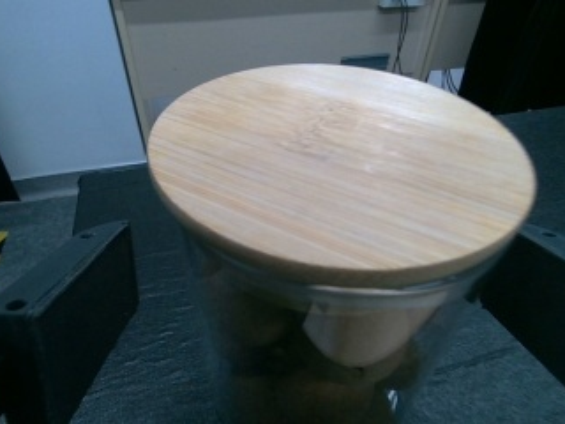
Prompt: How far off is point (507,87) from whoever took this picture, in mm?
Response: 1427 millimeters.

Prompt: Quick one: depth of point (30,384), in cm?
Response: 5.9 centimeters.

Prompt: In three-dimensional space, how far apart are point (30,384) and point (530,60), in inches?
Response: 64.6 inches.

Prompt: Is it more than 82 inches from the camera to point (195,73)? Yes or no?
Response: No.

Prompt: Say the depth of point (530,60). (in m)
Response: 1.331 meters.

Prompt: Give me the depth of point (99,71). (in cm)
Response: 132.9 centimeters.

